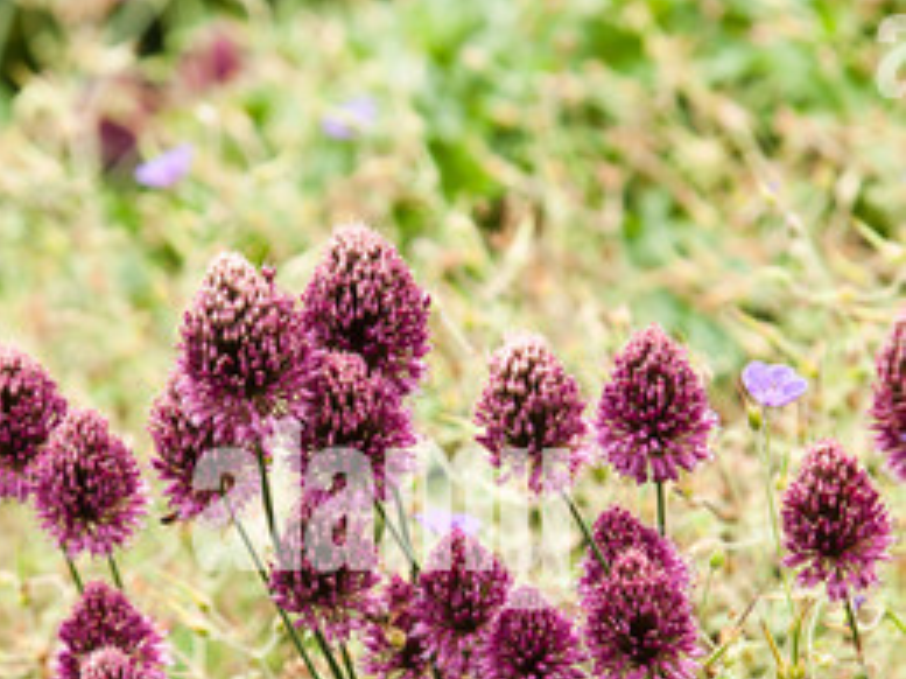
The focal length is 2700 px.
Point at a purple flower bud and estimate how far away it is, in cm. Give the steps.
Location: (369, 306)
Endpoints: (334, 232), (414, 383)
Span in pixels = √((414 − 334)² + (383 − 232)²) = 171 px
Physical span ≈ 2.9 cm
Distance from the camera = focal length × physical span ÷ span in pixels = 2700 × 2.9 ÷ 171 = 45.8 cm
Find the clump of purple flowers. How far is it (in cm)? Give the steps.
Location: (243, 351)
Endpoints: (236, 253), (246, 446)
Span in pixels = √((246 − 236)² + (446 − 253)²) = 193 px
Physical span ≈ 3.2 cm
Distance from the camera = focal length × physical span ÷ span in pixels = 2700 × 3.2 ÷ 193 = 44.8 cm
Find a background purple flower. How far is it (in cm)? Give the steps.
Location: (834, 523)
Endpoints: (823, 442), (848, 596)
Span in pixels = √((848 − 823)² + (596 − 442)²) = 156 px
Physical span ≈ 2.7 cm
Distance from the camera = focal length × physical span ÷ span in pixels = 2700 × 2.7 ÷ 156 = 46.7 cm
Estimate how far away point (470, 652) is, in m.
0.472
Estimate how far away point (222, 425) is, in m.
0.459
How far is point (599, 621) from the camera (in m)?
0.463
